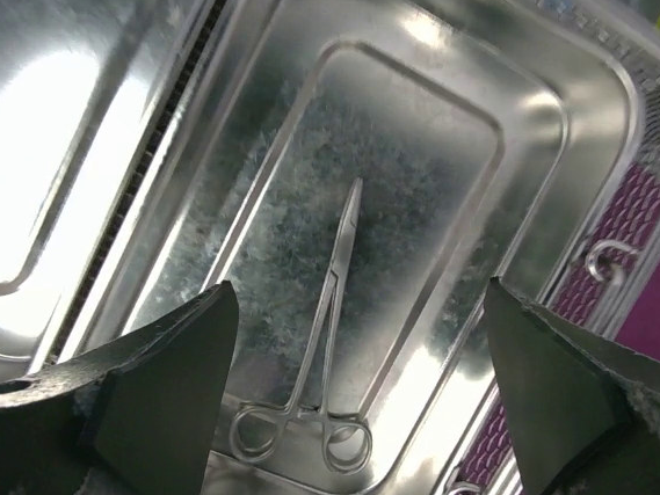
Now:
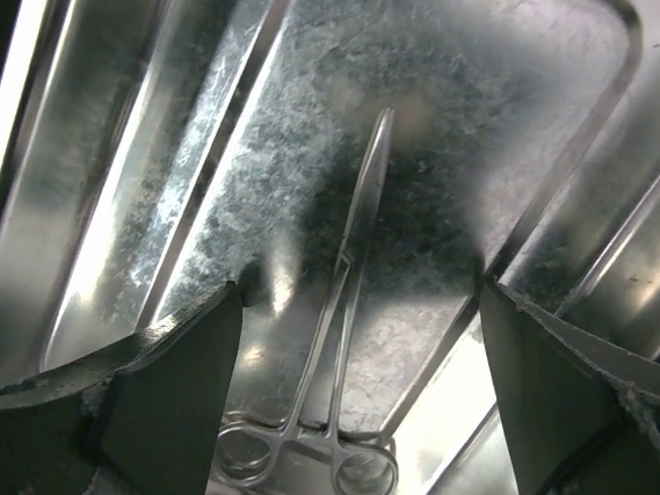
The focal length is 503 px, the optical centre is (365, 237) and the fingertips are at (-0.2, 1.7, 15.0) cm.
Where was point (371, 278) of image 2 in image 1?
[350, 290]
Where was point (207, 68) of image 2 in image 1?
[245, 156]
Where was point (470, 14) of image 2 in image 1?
[405, 124]
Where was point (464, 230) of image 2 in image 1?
[408, 255]
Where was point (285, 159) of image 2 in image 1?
[294, 211]
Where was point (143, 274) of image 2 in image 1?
[190, 294]
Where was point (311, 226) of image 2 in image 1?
[309, 255]
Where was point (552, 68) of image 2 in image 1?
[455, 154]
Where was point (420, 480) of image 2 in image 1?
[388, 449]
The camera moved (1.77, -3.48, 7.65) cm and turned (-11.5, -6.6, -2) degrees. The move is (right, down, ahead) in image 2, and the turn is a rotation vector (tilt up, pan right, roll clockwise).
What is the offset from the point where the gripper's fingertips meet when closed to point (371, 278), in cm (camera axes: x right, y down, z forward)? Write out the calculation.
Same point in image 1: (350, 290)
Lens distortion: small
With the camera's turn undone = (350, 290) rotated by (11.5, 6.6, 2) degrees = (408, 189)
Parallax in y = 189 - 278 = -89 px
Pixels from centre = 189 - 237 = -48 px
Depth = (focal length * move down - pixels from centre * move ahead) / parallax = (503 * (-3.48) - (-48) * 7.65) / (-89) = (-1750.44 - (-367.2)) / (-89) = -1383.24 / (-89) = 15.5 cm
Right of the camera = (x - centre x) * depth / focal length = (371 - 365) * 15.5 / 503 = 0.2 cm
Down from the camera = (y - centre y) * depth / focal length = (278 - 237) * 15.5 / 503 = 1.3 cm
Offset = (right, down, depth) - fingertips = (0.2, 1.3, 15.5) - (-0.2, 1.7, 15.0) = (0.4, -0.4, 0.5) cm
If I closed now, would that point be between the fingertips? maybe
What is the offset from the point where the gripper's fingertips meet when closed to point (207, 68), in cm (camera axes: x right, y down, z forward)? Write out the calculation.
Same point in image 1: (245, 156)
Lens distortion: small
With the camera's turn undone = (245, 156) rotated by (11.5, 6.6, 2) degrees = (305, 47)
Parallax in x = 305 - 207 = 98 px
Pixels from centre = 305 - 365 = -60 px
Depth = (focal length * move right - pixels from centre * move ahead) / parallax = (503 * 1.77 - (-60) * 7.65) / 98 = (890.31 - (-459)) / 98 = 1349.31 / 98 = 13.8 cm
Right of the camera = (x - centre x) * depth / focal length = (207 - 365) * 13.8 / 503 = -4.3 cm
Down from the camera = (y - centre y) * depth / focal length = (68 - 237) * 13.8 / 503 = -4.6 cm
Offset = (right, down, depth) - fingertips = (-4.3, -4.6, 13.8) - (-0.2, 1.7, 15.0) = (-4.1, -6.3, -1.2) cm
If I closed now, would that point be between the fingertips? no
